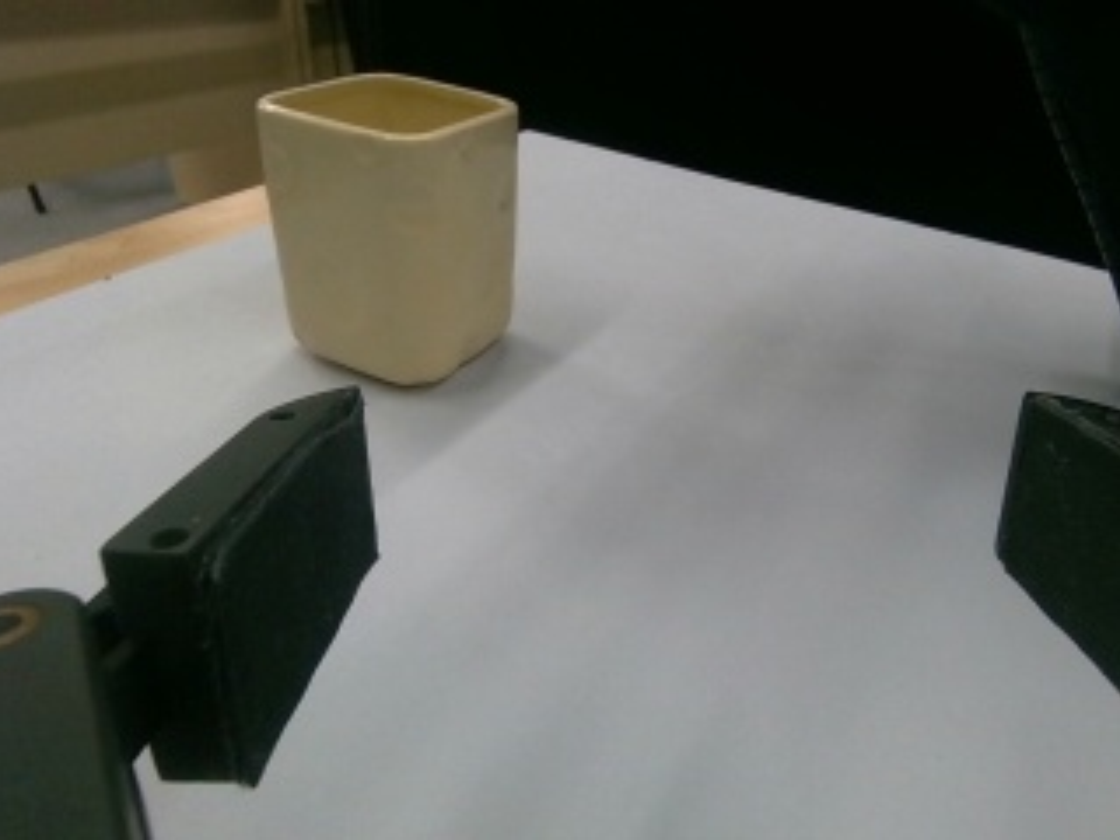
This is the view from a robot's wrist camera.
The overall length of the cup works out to 13.8 cm.
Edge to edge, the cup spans 9.7 cm.
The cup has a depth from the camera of 26.9 cm.
